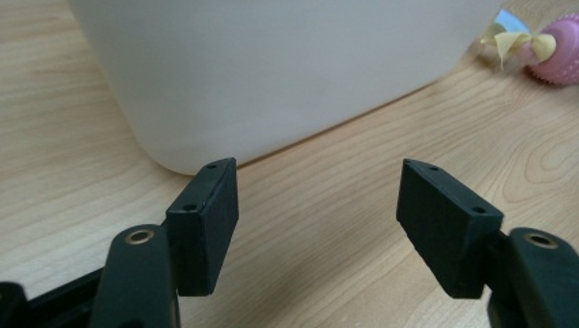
Depth reading at the toy located at (560, 53)? Report lengths in millimetres. Answer: 243 mm.
How far from the camera would you say the point at (243, 168) is? Report lengths in millimetres. Answer: 176 mm.
Work out how far the bin wall located at (286, 69) is from the camera's viewpoint. Report lengths in millimetres. Answer: 126 mm.
which is nearer, the point at (467, 263) or the point at (302, 99) Answer: The point at (467, 263).
